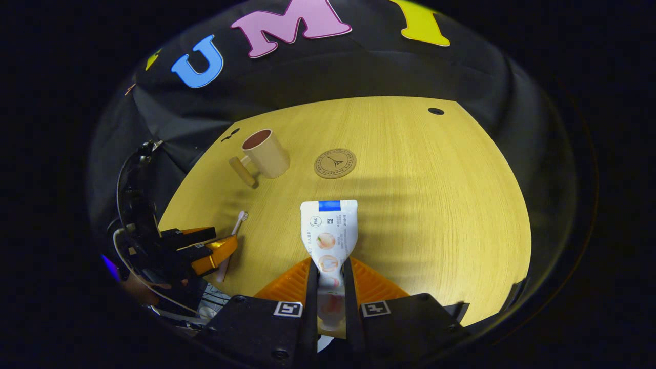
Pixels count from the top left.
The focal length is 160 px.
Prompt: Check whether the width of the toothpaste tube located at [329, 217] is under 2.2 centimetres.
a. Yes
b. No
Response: b

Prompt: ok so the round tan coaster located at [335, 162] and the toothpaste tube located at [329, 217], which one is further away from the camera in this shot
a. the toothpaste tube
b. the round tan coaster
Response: b

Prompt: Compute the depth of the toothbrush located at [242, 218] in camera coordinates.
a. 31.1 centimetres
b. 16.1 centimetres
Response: a

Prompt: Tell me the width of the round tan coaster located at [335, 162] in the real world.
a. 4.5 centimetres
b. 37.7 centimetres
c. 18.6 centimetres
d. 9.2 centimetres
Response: d

